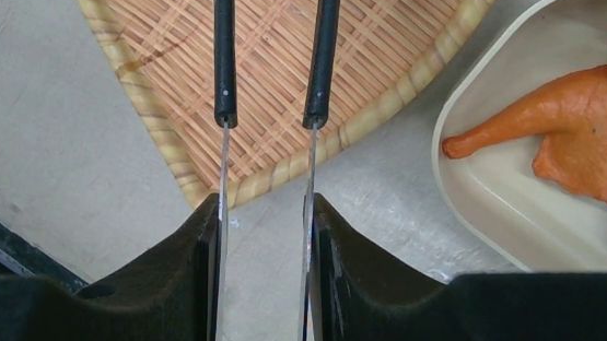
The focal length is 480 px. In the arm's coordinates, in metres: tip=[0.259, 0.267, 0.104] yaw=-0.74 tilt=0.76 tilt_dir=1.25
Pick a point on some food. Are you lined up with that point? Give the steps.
Food: pixel (590, 118)
Going straight down, the gripper lands at: (335, 160)
Gap right in the image: about 0.100 m
Gap up in the image: about 0.027 m
Image right, in the arm's axes = (cos(yaw), sin(yaw)) = (cos(-0.74), sin(-0.74)) = (0.738, -0.674)
Image up, in the arm's axes = (-sin(yaw), cos(yaw)) = (0.674, 0.738)
Move = gap right * image right + gap up * image up = 0.100 * (0.738, -0.674) + 0.027 * (0.674, 0.738) = (0.092, -0.047) m
Target = tip + move = (0.259, 0.267) + (0.092, -0.047) = (0.351, 0.220) m
Distance to move = sqrt(0.092^2 + (-0.047)^2) = 0.103 m
Lined up (within 0.02 m)? 0.103 >= 0.02, so no
